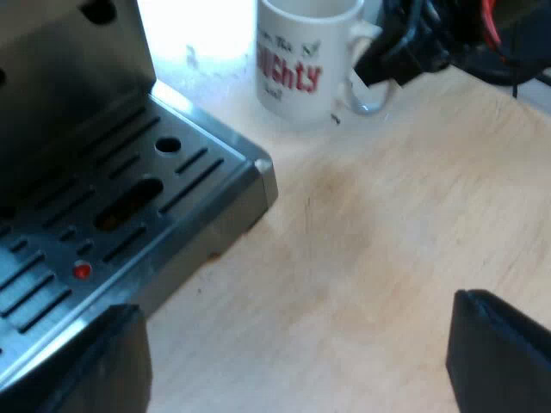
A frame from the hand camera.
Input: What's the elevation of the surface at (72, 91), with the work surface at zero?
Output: roughly 0.092 meters
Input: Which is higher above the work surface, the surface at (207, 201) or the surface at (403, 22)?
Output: the surface at (403, 22)
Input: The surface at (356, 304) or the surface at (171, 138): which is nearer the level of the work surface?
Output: the surface at (356, 304)
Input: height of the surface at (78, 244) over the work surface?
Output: roughly 0.057 meters
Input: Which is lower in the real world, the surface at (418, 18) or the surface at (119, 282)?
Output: the surface at (119, 282)
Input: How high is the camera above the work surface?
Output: roughly 0.347 meters
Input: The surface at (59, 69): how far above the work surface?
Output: roughly 0.113 meters
